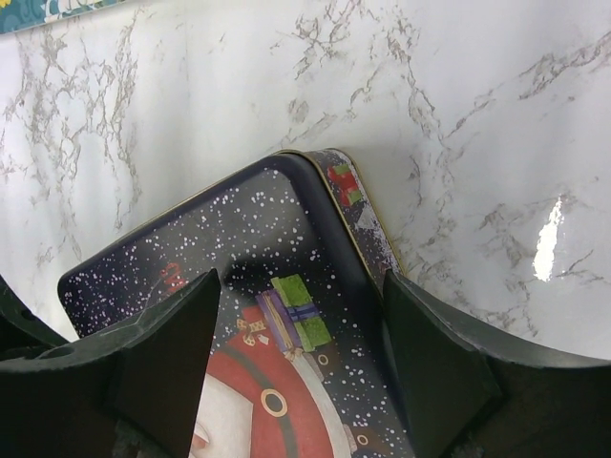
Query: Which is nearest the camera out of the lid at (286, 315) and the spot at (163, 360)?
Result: spot at (163, 360)
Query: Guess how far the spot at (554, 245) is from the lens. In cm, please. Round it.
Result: 16
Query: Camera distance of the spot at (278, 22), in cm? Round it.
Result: 20
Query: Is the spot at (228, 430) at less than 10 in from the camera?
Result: yes
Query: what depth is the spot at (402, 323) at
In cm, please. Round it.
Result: 12
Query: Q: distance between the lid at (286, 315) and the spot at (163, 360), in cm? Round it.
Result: 6
